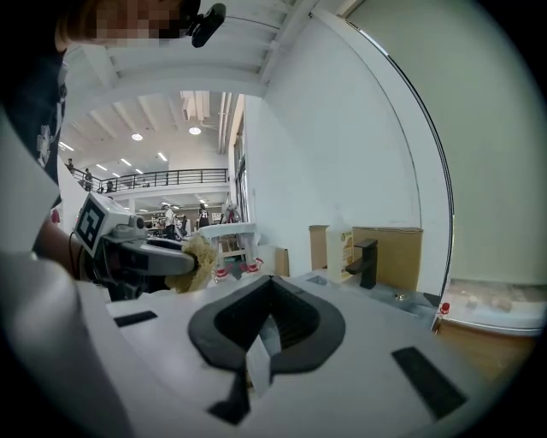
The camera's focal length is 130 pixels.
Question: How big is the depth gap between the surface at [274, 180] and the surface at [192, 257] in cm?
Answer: 119 cm

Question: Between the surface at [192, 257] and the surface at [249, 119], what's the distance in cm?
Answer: 292 cm

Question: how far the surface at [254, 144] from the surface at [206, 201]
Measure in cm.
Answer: 477 cm

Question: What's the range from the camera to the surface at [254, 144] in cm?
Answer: 196 cm

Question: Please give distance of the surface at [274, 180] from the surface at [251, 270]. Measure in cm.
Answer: 91 cm

